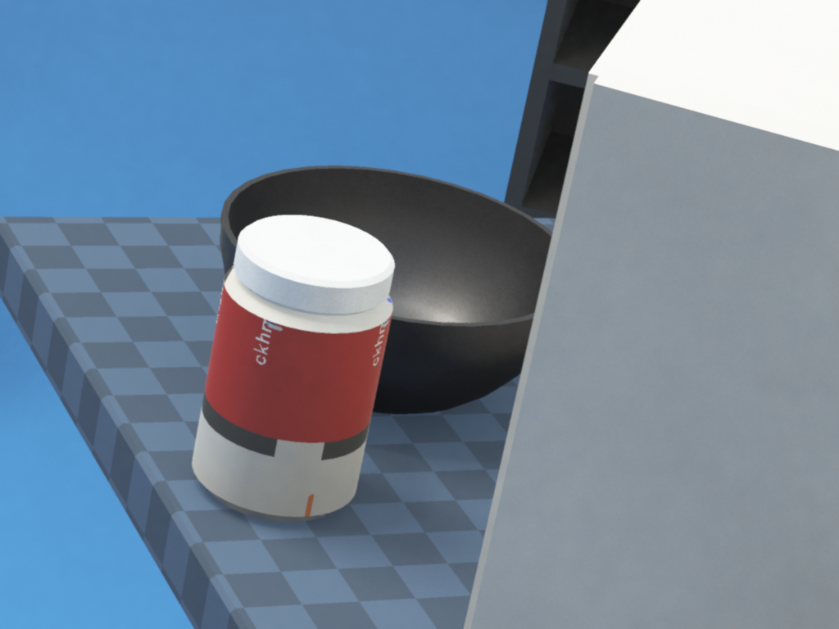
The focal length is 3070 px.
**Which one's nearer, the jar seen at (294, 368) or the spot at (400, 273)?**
The jar seen at (294, 368)

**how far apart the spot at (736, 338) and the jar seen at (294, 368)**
0.280 m

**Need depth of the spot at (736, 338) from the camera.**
0.930 m

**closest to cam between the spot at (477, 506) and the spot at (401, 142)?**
The spot at (477, 506)

